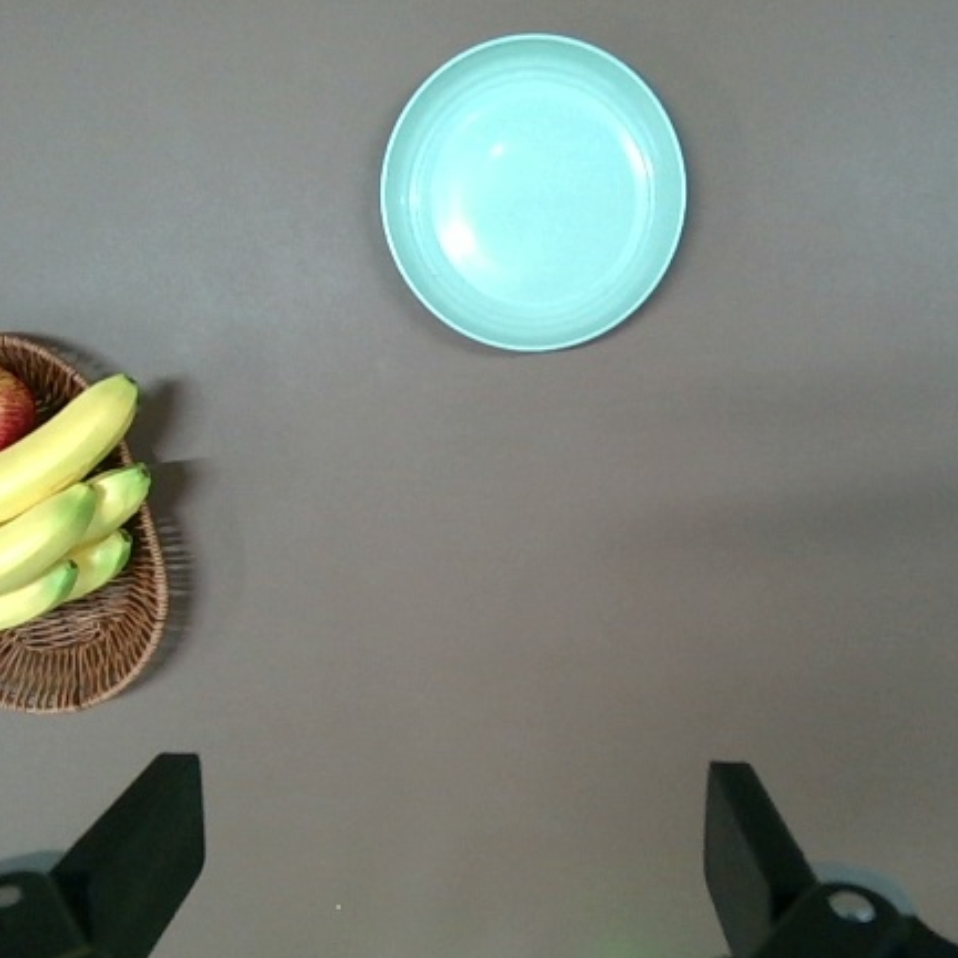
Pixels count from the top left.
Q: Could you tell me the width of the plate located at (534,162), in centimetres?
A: Approximately 19.8 centimetres.
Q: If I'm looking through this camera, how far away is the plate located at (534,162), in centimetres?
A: Approximately 57.1 centimetres.
